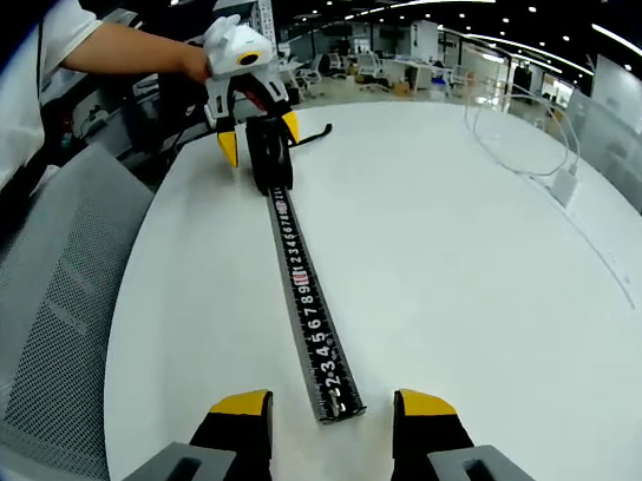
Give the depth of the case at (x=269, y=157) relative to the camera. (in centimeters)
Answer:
Maybe 26.4 centimeters.
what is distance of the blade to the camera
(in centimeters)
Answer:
I'd say 16.6 centimeters.
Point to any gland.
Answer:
I can't spot any gland.
